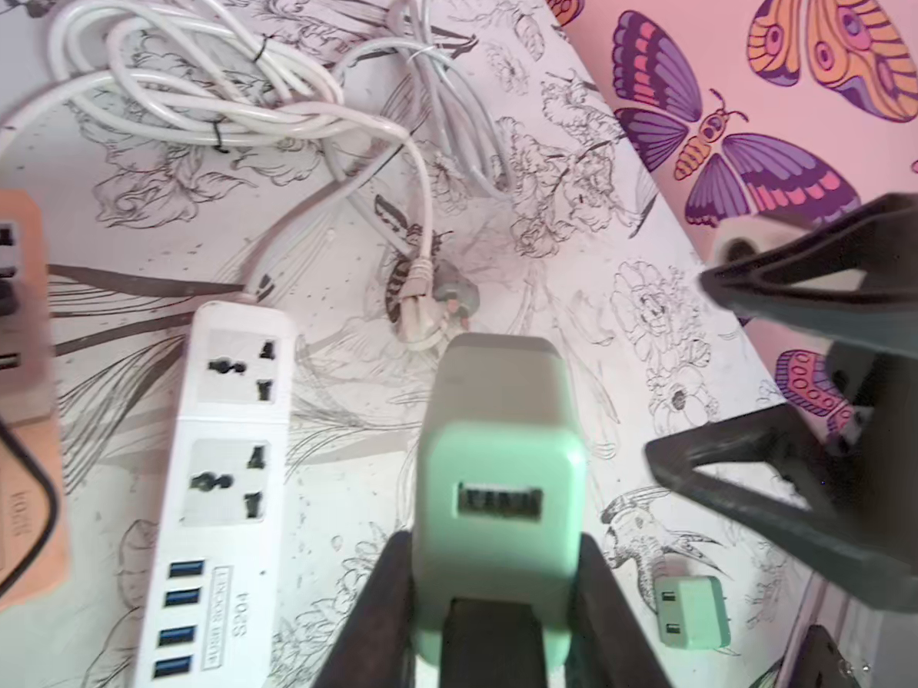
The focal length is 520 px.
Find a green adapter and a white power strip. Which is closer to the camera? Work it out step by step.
Green adapter: at (499, 473), depth ~ 7.4 cm
White power strip: at (217, 553), depth ~ 22.1 cm
Comparison: 7.4 < 22.1
Answer: green adapter
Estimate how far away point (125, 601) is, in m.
0.22
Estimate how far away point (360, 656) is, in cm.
6.3
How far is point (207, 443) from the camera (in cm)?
23.4
